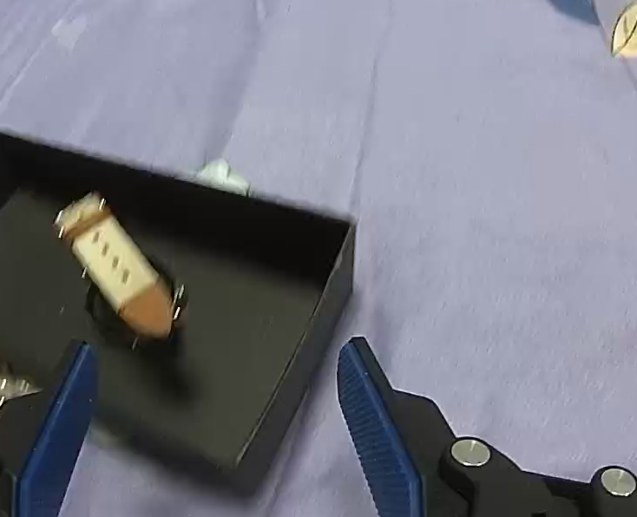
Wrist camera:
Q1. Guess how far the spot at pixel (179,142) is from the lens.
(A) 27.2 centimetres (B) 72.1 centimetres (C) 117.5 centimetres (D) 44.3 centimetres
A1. (A) 27.2 centimetres

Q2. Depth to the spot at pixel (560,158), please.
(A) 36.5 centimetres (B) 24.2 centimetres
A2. (B) 24.2 centimetres

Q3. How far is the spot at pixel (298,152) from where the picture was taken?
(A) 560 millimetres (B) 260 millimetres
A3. (B) 260 millimetres

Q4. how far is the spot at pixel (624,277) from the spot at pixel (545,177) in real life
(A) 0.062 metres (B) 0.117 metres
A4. (A) 0.062 metres

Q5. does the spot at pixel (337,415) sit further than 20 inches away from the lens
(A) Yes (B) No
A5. (B) No

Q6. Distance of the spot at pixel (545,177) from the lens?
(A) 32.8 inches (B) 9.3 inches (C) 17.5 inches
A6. (B) 9.3 inches

